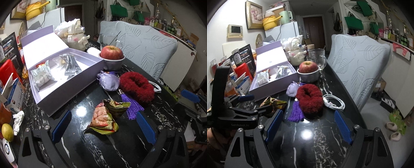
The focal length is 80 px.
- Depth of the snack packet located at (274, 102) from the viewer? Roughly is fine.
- 0.21 metres
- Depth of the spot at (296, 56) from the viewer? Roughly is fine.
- 0.46 metres
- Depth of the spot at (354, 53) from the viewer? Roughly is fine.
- 0.36 metres
